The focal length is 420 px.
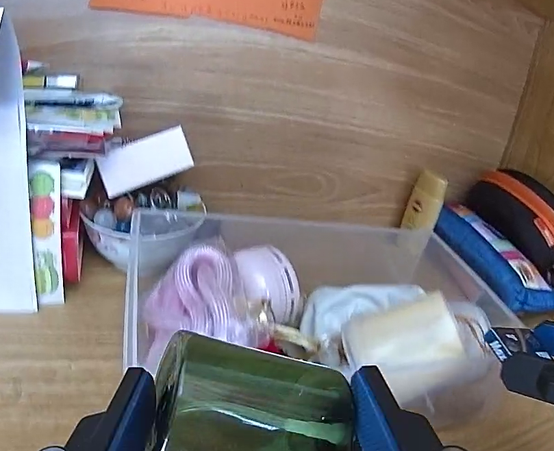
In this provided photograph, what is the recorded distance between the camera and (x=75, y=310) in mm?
283

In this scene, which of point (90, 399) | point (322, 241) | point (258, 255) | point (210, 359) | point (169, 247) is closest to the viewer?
point (210, 359)

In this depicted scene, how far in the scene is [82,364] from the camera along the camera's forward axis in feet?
0.79

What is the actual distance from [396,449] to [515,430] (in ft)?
0.88

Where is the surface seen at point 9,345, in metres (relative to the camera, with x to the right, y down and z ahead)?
(-0.181, 0.078, 0.234)

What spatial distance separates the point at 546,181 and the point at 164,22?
47.2 cm

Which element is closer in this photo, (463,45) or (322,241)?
(322,241)

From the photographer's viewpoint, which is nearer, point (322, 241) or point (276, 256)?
point (276, 256)

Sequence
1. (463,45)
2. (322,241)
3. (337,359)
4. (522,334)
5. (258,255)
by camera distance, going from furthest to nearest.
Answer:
(463,45) → (322,241) → (258,255) → (337,359) → (522,334)

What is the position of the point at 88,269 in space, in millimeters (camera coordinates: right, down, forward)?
(-160, 35, 331)

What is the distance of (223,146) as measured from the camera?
40.2cm

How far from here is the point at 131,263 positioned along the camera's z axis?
8.98 inches

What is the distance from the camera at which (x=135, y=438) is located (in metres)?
0.09

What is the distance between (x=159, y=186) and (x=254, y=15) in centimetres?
17.8

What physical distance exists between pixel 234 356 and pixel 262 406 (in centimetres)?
1.6

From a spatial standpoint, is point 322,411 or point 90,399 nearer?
point 322,411

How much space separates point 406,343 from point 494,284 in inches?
8.79

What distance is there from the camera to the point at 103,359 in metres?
0.25

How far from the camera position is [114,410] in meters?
0.09

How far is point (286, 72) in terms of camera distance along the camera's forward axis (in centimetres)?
39.0

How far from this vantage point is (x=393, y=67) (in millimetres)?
422

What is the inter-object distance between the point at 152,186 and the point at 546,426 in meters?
0.39

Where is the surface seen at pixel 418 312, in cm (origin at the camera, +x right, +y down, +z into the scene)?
(8.4, 5.0, 23.4)
